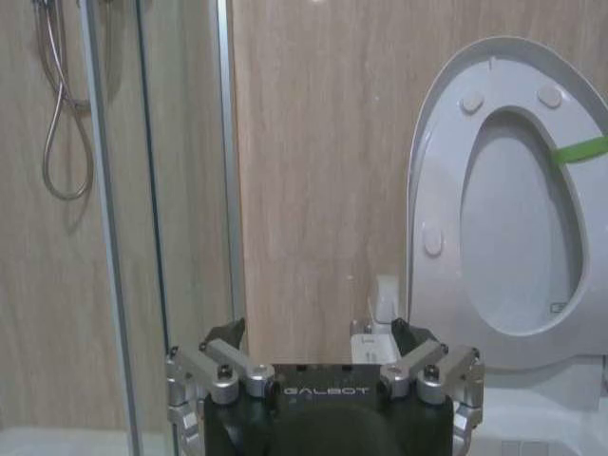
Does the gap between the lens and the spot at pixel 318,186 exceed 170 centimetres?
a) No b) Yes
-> a
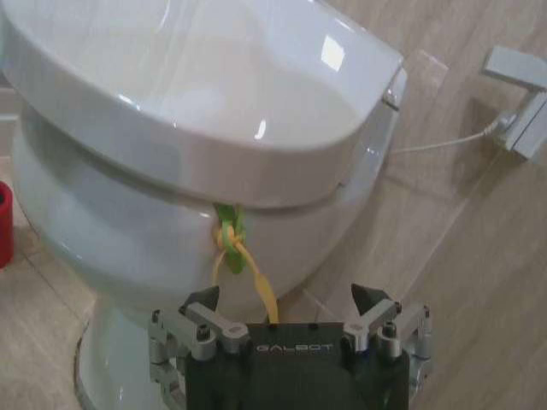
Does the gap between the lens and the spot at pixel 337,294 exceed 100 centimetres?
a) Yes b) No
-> b
